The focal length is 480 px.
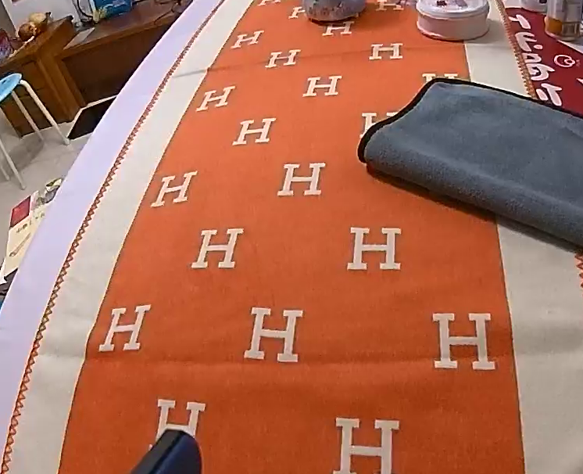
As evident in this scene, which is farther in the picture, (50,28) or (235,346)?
(50,28)

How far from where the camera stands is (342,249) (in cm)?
42.0

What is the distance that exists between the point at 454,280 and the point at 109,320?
322 mm

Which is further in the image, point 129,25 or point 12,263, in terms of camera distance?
point 129,25

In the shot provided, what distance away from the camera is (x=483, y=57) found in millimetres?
580

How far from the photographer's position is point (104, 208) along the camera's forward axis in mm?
555

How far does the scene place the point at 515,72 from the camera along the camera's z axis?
1.791 ft

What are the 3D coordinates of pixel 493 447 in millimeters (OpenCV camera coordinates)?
(132, 141, 278)

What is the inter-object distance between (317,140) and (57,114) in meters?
2.44

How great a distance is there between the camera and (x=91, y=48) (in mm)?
2266

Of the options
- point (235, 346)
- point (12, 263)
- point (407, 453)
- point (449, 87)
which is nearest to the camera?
point (407, 453)

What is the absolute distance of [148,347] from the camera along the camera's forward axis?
40.6 cm

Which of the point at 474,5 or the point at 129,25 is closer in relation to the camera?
the point at 474,5

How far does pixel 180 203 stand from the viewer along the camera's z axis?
51.8 cm

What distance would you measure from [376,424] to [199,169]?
35.6 centimetres

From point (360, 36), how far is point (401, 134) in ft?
0.95

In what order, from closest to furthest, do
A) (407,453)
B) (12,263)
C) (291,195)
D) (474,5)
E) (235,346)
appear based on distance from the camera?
(407,453) → (235,346) → (291,195) → (474,5) → (12,263)

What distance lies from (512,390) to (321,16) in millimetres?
642

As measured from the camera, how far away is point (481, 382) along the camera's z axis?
0.31 meters

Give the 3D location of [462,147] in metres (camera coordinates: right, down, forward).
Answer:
(0.166, -0.092, 0.449)

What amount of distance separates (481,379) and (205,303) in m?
0.24

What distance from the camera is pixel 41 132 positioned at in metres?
2.50

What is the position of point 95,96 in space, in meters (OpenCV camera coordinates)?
(-1.149, -0.808, 2.509)
